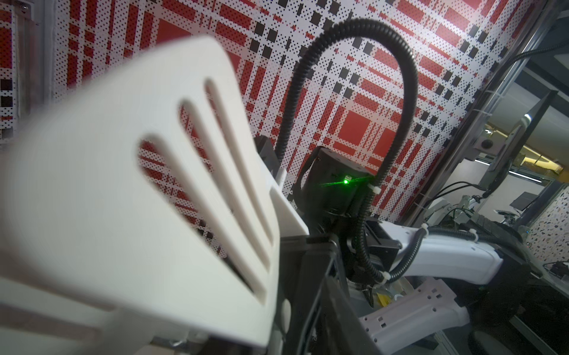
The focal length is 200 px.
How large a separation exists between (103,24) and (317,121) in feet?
1.675

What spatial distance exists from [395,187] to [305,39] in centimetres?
46.6

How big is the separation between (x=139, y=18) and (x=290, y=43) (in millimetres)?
325

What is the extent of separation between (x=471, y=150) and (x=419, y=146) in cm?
13.8

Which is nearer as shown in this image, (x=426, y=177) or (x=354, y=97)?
(x=354, y=97)

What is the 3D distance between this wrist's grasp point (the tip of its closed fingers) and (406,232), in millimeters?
248

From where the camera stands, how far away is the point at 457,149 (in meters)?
0.561

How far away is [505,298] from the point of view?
302 millimetres

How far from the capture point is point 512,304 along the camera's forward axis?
0.998ft

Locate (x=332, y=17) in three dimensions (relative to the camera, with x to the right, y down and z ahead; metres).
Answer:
(0.096, -0.331, 0.449)

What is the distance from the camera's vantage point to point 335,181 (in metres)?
0.204

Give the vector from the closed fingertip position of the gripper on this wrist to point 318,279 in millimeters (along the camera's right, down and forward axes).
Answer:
(18, 8, 26)

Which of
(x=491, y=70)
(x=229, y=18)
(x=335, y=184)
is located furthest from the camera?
(x=491, y=70)

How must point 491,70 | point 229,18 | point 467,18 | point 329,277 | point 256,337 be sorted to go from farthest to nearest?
1. point 491,70
2. point 467,18
3. point 229,18
4. point 329,277
5. point 256,337

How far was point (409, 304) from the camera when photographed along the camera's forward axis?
35.2cm

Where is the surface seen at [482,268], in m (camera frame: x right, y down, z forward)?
(0.288, 0.130, 0.297)

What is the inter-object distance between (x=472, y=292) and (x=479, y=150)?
1.364 feet

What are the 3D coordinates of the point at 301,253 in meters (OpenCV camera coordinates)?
(0.009, 0.051, 0.140)

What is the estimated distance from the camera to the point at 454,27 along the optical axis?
477 mm

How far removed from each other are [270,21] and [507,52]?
602mm

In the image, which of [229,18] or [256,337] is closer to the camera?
[256,337]

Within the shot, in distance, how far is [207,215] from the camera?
1.93 inches

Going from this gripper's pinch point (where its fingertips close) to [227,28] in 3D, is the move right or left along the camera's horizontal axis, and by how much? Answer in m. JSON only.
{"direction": "left", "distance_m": 0.137}

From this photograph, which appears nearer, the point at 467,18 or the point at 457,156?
the point at 467,18

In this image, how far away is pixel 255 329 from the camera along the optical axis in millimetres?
63

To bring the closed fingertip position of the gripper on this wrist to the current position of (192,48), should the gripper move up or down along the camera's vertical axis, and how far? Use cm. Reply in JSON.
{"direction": "up", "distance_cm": 7.7}

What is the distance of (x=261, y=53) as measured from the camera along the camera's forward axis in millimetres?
463
